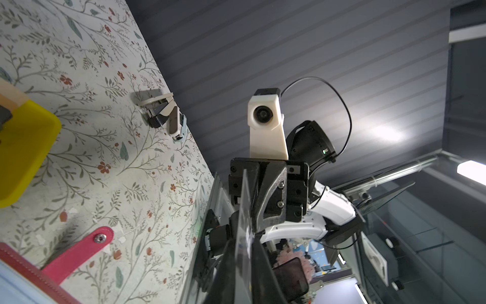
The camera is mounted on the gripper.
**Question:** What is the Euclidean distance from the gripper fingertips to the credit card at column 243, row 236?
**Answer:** It measures 12 mm.

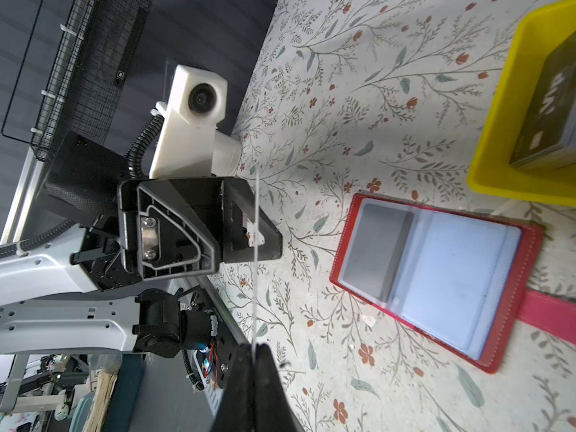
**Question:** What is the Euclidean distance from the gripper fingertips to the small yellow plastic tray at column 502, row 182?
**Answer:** It measures 216 mm.

